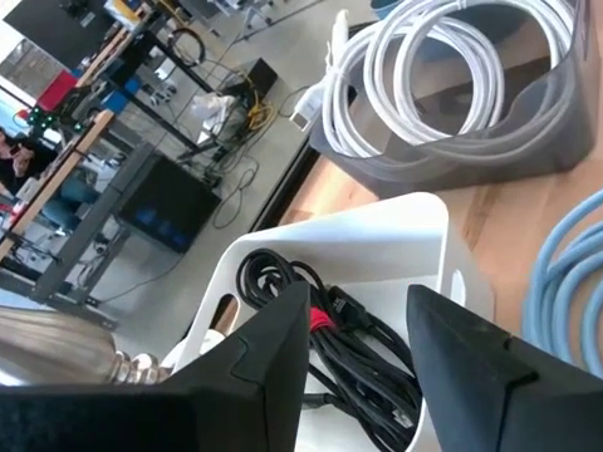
forward gap from the fingertips along the tool axis to the white bin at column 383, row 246:
15.5 cm
hand lateral shift for the white bin:
3.1 cm right
